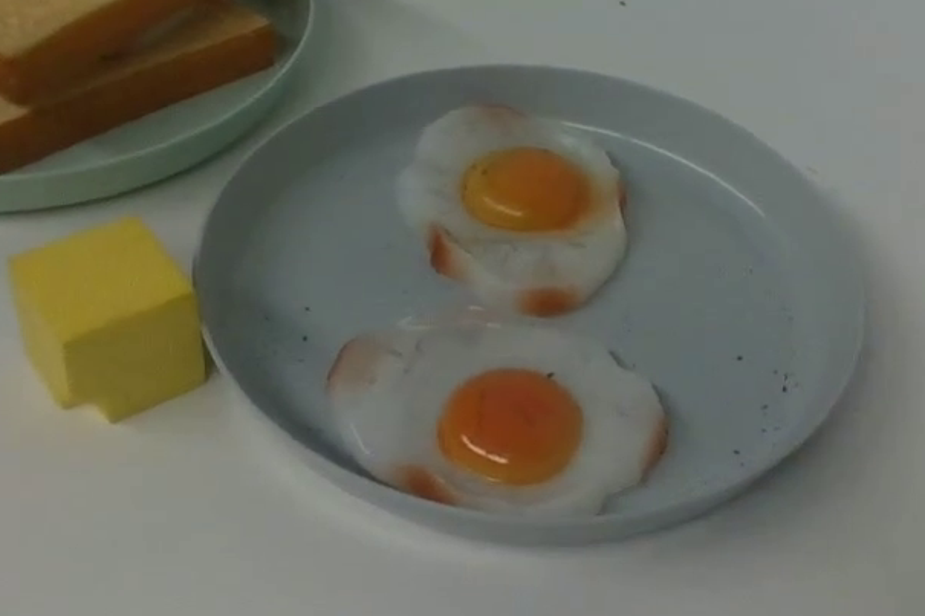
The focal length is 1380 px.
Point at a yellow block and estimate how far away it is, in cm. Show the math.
Location: (106, 303)
Opposite edges: (78, 233), (142, 409)
Size in the image = sqrt((142 - 78)^2 + (409 - 233)^2) = 187 px
Real size: about 4.8 cm
Depth = focal length * real size / size in the image = 1380 * 4.8 / 187 = 35.4 cm
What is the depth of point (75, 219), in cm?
40.9
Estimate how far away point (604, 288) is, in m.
0.406
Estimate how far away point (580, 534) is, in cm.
32.8
